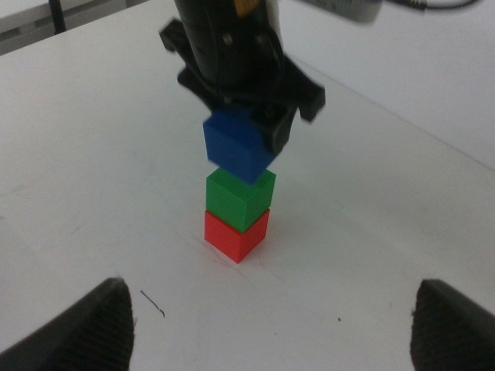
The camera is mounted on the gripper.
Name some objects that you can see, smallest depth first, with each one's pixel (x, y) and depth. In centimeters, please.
- green cube: [239, 204], 44.6 cm
- red cube: [235, 244], 48.9 cm

